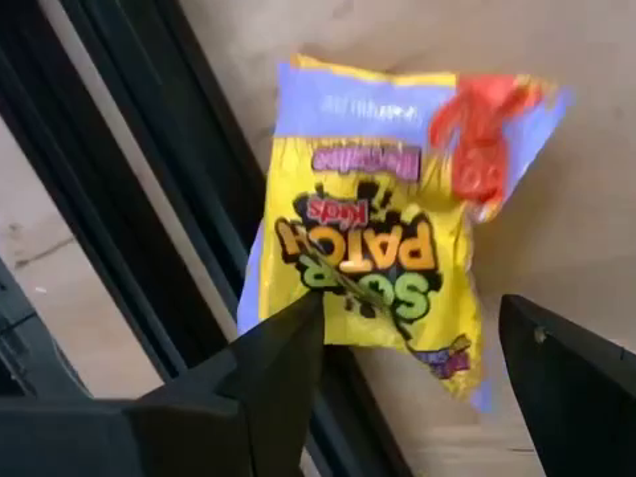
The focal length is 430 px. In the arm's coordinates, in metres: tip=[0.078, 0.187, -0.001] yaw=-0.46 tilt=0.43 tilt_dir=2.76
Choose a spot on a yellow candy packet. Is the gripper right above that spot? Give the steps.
Yellow candy packet: at (388, 239)
Where the gripper would land: (417, 317)
Gap right in the picture ≈ -0.002 m
Gap up in the picture ≈ 0.026 m
Picture right, in the arm's axes = (cos(yaw), sin(yaw)) = (cos(-0.46), sin(-0.46)) = (0.896, -0.444)
Picture up, in the arm's axes = (-sin(yaw), cos(yaw)) = (0.444, 0.896)
Move = gap right * picture right + gap up * picture up = -0.002 * (0.896, -0.444) + 0.026 * (0.444, 0.896) = (0.010, 0.024) m
Target = tip + move = (0.078, 0.187) + (0.010, 0.024) = (0.088, 0.211) m
Distance to move = sqrt(0.010^2 + 0.024^2) = 0.026 m
Lined up (within 0.02 m)? 0.026 >= 0.02, so no
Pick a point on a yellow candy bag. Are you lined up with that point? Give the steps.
Yellow candy bag: at (489, 119)
Where the gripper would land: (417, 317)
Gap right in the picture ≈ 0.014 m
Gap up in the picture ≈ 0.050 m
Picture right, in the arm's axes = (cos(yaw), sin(yaw)) = (cos(-0.46), sin(-0.46)) = (0.896, -0.444)
Picture up, in the arm's axes = (-sin(yaw), cos(yaw)) = (0.444, 0.896)
Move = gap right * picture right + gap up * picture up = 0.014 * (0.896, -0.444) + 0.050 * (0.444, 0.896) = (0.035, 0.039) m
Target = tip + move = (0.078, 0.187) + (0.035, 0.039) = (0.113, 0.226) m
Distance to move = sqrt(0.035^2 + 0.039^2) = 0.052 m
Lined up (within 0.02 m)? 0.052 >= 0.02, so no
